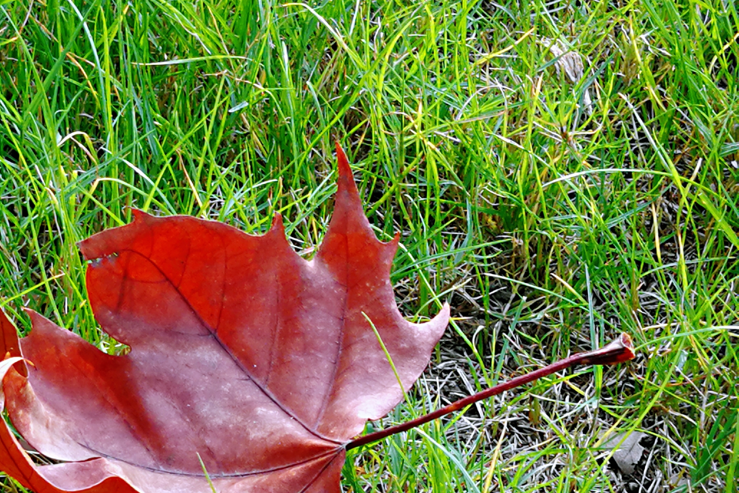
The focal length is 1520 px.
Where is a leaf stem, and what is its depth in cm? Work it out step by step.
Position in the image: (578, 359)
Opposite edges: (346, 446), (631, 343)
Apparent size = √((631 − 346)² + (446 − 343)²) = 303 px
True size ≈ 9.3 cm
Distance from the camera = focal length × true size ÷ apparent size = 1520 × 9.3 ÷ 303 = 46.7 cm
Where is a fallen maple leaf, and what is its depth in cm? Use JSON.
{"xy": [203, 383], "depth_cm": 48.5}
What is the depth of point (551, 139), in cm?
63.4
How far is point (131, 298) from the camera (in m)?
0.48
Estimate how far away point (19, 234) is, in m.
0.58
